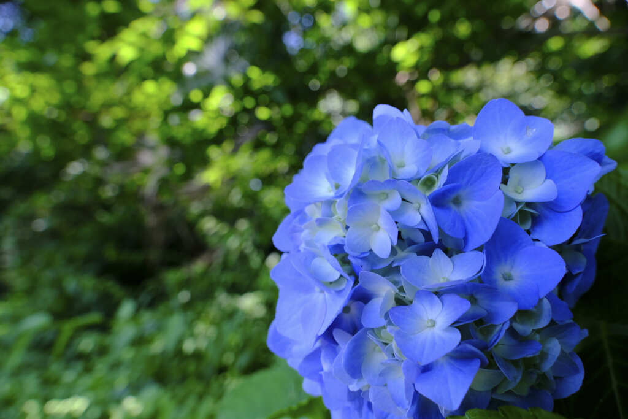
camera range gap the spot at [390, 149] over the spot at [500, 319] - 3.4 cm
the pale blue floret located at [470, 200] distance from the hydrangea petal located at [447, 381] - 7.5 cm
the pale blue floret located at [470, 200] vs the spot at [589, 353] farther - the spot at [589, 353]
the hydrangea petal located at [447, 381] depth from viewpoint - 18.2 cm
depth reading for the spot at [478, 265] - 19.0 cm
